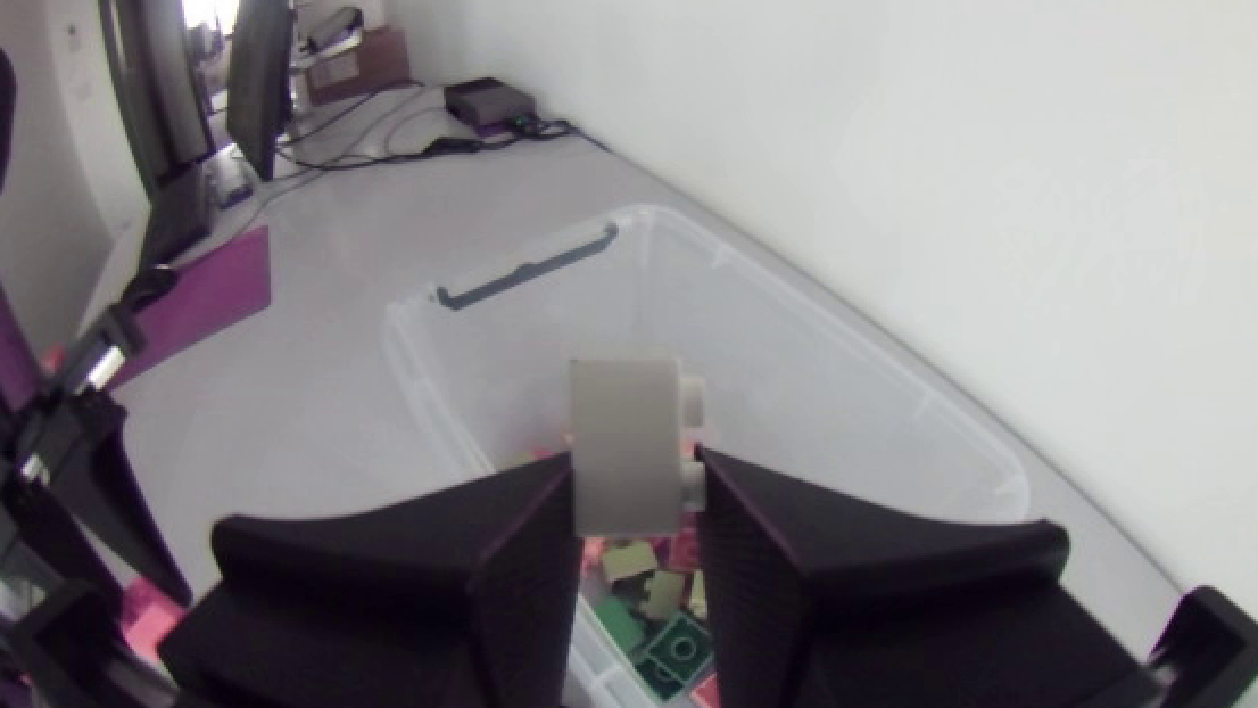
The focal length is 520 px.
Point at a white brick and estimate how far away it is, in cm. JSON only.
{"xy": [631, 442], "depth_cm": 10.0}
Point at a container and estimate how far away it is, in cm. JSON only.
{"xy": [854, 385], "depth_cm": 24.4}
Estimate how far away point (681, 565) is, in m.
0.298
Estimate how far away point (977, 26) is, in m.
0.309
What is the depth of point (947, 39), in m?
0.338
